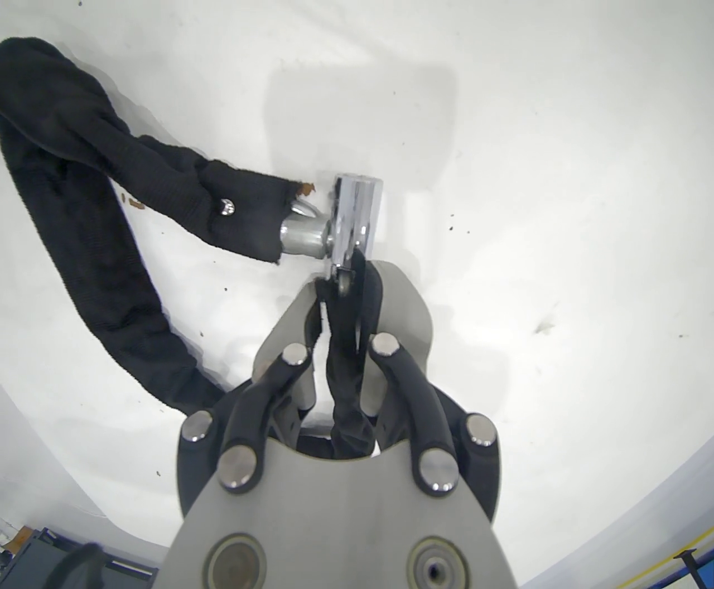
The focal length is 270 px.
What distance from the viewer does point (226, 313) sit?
14.8cm

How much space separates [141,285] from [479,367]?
0.187 meters

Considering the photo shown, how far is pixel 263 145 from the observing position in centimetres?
10.5

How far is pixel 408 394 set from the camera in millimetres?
70

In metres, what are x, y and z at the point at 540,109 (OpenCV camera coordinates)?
(0.072, -0.064, 0.088)

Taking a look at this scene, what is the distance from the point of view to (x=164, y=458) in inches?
9.31

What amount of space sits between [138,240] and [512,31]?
7.01 inches

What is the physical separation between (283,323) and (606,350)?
0.170 metres

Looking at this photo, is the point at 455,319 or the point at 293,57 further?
the point at 455,319

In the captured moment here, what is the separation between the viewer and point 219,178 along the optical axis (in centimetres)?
10.3

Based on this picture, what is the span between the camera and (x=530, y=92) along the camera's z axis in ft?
0.282

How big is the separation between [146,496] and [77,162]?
357 millimetres

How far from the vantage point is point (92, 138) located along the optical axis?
8.6 cm

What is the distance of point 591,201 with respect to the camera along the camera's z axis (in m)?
0.099

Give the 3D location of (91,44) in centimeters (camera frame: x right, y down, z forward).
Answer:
(-9.6, -9.5, 9.3)

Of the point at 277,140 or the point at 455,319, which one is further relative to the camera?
the point at 455,319

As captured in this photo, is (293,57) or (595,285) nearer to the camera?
(293,57)
